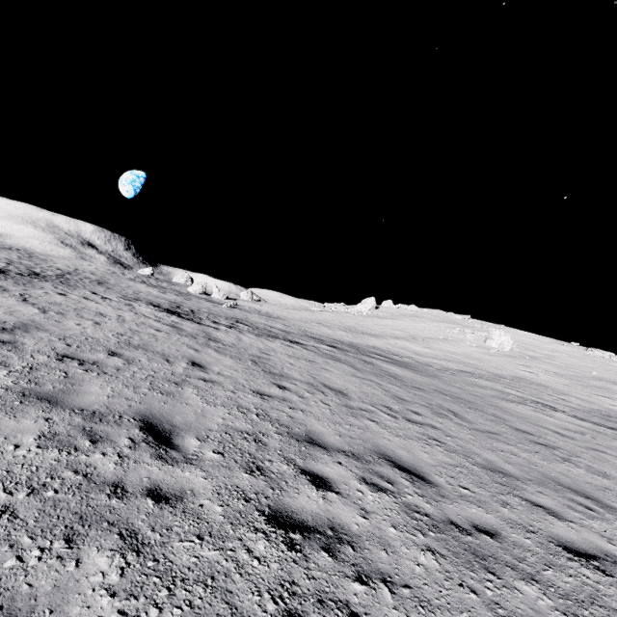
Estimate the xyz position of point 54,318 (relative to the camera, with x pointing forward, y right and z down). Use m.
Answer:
(9.23, -7.60, 0.30)

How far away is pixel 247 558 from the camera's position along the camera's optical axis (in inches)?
107

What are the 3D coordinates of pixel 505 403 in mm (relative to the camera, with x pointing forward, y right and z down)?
(14375, 9187, 4425)

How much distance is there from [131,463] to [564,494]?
25.3 feet

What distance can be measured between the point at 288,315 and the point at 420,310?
28.3 metres

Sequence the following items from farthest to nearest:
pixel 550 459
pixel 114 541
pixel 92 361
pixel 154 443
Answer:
1. pixel 550 459
2. pixel 92 361
3. pixel 154 443
4. pixel 114 541

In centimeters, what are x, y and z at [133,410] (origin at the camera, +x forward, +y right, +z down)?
(486, -276, 160)

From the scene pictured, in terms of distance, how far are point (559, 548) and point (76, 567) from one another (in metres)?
5.61

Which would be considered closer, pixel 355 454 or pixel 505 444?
pixel 355 454

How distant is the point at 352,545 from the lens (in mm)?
3217

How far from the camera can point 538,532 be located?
4.42 meters

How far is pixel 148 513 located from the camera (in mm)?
2930

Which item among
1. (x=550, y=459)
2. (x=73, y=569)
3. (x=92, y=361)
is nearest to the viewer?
(x=73, y=569)

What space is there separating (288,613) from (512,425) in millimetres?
10938

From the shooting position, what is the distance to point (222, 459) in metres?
4.16

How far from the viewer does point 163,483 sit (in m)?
3.39

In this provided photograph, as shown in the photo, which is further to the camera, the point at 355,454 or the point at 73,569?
the point at 355,454

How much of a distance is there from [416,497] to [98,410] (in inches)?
191

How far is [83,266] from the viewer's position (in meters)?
42.2

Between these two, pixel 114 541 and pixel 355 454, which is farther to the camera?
pixel 355 454

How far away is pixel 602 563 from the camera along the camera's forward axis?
407 centimetres

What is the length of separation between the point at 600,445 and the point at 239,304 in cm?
4274

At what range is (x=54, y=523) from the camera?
101 inches
